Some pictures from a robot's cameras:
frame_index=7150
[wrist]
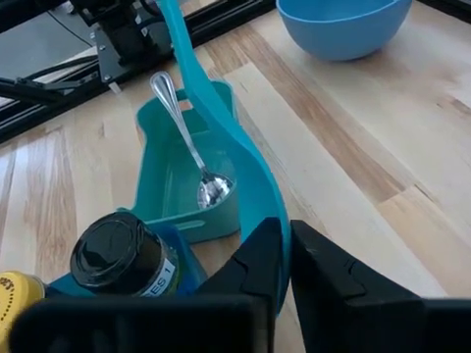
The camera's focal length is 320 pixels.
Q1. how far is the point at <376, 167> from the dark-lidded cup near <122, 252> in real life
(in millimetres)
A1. It's about 215 millimeters.

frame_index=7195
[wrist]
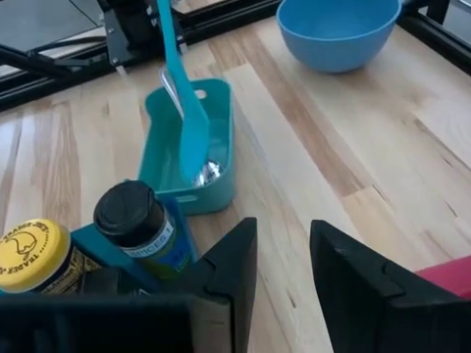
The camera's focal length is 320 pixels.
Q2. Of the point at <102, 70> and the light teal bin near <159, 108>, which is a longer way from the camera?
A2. The point at <102, 70> lies farther out.

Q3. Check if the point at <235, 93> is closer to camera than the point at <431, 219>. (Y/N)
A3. N

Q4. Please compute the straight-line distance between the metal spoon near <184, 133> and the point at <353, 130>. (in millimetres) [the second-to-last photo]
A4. About 166 millimeters.

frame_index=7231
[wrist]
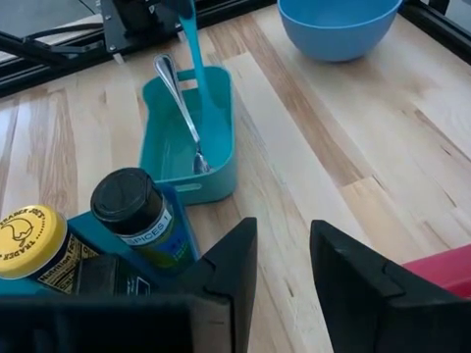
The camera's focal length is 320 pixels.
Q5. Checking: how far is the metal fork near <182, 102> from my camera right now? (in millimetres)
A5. The camera is 368 millimeters from the metal fork near <182, 102>.

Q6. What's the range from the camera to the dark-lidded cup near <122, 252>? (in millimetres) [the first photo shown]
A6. 170 millimeters.

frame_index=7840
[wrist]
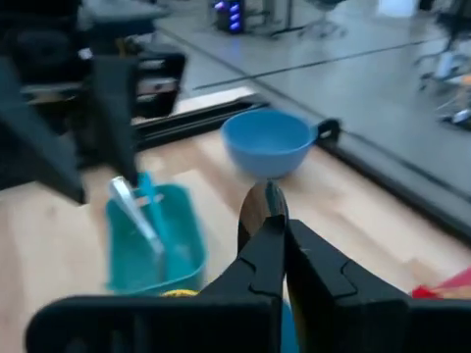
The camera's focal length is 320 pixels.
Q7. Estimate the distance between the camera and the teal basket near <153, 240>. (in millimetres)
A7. That's 386 millimeters.

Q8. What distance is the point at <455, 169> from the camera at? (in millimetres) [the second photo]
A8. Roughly 302 millimeters.

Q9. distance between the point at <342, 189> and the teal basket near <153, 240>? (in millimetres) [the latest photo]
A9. Close to 297 millimeters.

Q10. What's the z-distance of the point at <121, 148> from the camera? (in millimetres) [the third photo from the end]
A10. The point at <121, 148> sits about 422 millimeters away.

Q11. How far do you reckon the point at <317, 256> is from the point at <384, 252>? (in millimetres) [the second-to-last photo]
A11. The distance is about 206 millimeters.

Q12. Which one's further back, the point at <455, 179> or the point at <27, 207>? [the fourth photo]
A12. The point at <455, 179> is more distant.

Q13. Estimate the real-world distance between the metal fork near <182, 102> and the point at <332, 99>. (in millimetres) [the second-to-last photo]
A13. Best guess: 179 millimeters.

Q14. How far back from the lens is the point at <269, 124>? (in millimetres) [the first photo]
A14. 348 millimeters or so.

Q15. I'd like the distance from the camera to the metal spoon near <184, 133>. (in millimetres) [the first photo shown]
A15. It's about 317 millimeters away.

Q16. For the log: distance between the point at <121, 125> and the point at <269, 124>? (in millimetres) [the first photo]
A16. Just about 207 millimeters.

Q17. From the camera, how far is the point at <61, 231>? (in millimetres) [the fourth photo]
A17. It's roughly 444 millimeters from the lens.

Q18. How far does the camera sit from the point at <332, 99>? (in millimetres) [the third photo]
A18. The depth is 381 millimeters.

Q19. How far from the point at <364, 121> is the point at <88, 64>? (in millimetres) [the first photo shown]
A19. Roughly 443 millimeters in a straight line.

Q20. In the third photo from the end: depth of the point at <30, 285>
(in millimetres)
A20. 208 millimeters from the camera.

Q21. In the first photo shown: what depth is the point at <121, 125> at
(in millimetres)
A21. Roughly 433 millimeters.

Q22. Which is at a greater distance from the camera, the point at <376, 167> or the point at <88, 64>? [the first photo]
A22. The point at <88, 64> is more distant.

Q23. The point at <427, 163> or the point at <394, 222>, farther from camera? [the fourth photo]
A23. That would be the point at <427, 163>.

